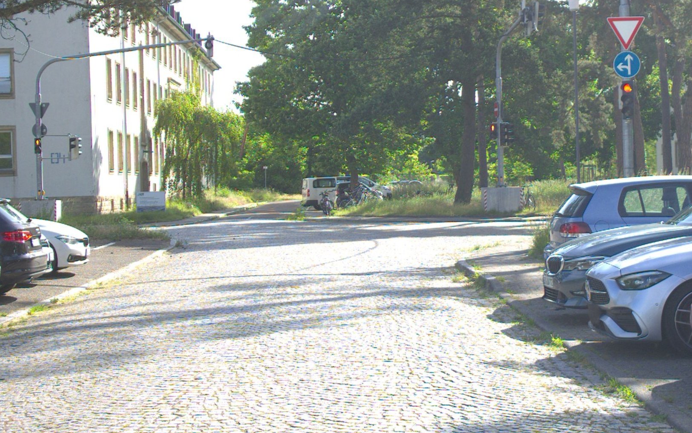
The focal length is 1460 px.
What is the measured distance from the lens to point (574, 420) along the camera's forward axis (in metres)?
9.39

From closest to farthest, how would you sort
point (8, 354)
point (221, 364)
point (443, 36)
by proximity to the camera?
point (221, 364) → point (8, 354) → point (443, 36)

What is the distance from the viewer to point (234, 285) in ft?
70.6

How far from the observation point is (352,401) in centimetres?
1012

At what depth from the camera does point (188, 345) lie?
13738 millimetres

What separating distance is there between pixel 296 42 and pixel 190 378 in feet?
218

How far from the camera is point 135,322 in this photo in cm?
1628

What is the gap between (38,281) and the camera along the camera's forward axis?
19672 mm

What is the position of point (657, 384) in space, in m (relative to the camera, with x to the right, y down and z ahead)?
(2.35, 1.26, 11.01)

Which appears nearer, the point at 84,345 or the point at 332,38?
the point at 84,345

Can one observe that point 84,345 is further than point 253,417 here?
Yes

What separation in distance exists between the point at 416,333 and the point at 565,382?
3493mm

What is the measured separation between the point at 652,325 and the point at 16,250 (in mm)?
10063

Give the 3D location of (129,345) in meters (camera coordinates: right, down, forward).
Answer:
(-2.06, 1.22, 13.84)

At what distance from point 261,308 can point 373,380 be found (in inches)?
259

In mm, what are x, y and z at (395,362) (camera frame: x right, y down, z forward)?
(411, 1201, 12104)

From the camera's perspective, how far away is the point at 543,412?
9732mm

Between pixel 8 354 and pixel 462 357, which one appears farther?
pixel 8 354

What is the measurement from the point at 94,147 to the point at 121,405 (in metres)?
56.8

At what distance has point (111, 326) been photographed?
15853mm

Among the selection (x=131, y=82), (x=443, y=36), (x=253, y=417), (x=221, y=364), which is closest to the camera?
(x=253, y=417)

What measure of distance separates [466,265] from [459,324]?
10.7 m

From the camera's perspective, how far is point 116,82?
226 ft
